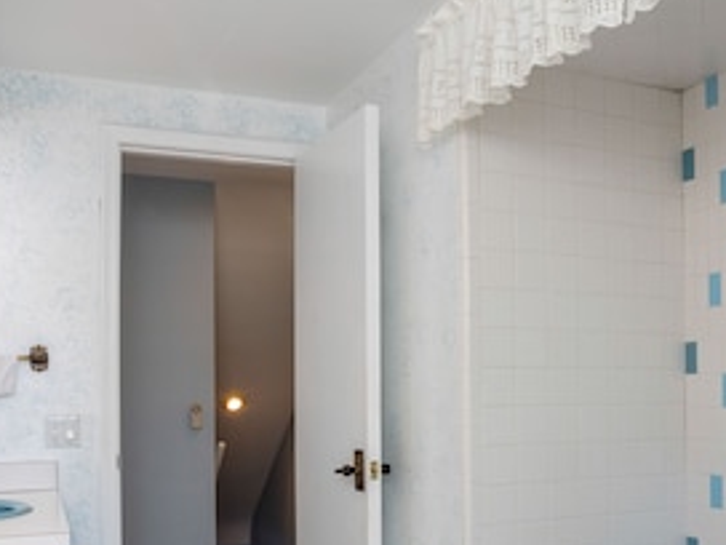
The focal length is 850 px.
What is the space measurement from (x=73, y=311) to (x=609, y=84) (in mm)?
1911

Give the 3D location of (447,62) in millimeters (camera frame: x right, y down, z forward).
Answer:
(229, -552, 2357)

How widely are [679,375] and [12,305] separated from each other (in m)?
2.21

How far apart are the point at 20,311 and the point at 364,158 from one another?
128cm

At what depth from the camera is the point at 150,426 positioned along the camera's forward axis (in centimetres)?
436

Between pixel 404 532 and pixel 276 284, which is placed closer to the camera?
pixel 404 532

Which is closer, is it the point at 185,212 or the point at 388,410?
the point at 388,410

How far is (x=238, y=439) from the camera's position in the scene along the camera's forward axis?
5749 mm

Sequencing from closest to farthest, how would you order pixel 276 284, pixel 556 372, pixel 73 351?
pixel 556 372, pixel 73 351, pixel 276 284

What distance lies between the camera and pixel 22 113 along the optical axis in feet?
9.81

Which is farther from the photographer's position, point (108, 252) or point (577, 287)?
point (108, 252)

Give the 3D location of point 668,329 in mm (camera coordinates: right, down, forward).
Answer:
(973, 187, 2656)

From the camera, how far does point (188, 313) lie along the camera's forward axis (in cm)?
446

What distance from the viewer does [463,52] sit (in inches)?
90.2

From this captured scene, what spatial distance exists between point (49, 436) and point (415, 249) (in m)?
1.38

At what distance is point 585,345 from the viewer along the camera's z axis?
2.51 metres

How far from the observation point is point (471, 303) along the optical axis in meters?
2.35

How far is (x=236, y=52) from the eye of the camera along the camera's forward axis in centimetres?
285

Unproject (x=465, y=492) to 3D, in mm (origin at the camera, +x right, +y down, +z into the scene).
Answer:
(284, 609, 2266)

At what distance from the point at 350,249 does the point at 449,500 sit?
85 centimetres

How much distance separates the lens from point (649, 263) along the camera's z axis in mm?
2658

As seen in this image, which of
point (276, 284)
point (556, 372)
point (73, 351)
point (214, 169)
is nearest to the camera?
point (556, 372)

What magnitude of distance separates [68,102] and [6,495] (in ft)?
4.42
